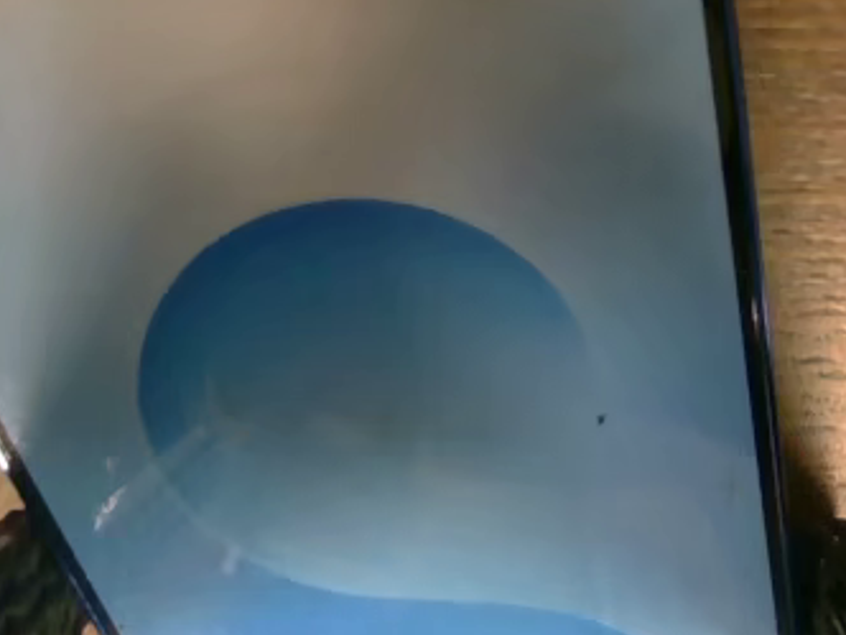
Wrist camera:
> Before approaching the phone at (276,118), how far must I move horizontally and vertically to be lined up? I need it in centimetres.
left 1.4 cm and up 5.3 cm
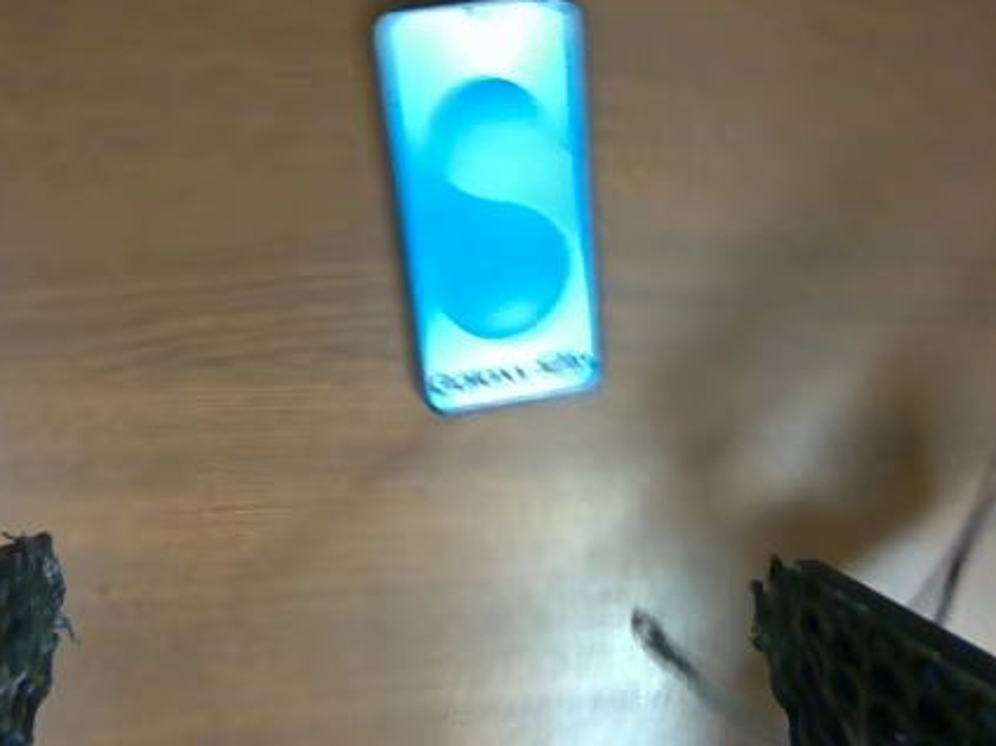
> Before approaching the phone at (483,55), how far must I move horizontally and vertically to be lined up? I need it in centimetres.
right 2.2 cm and up 3.7 cm
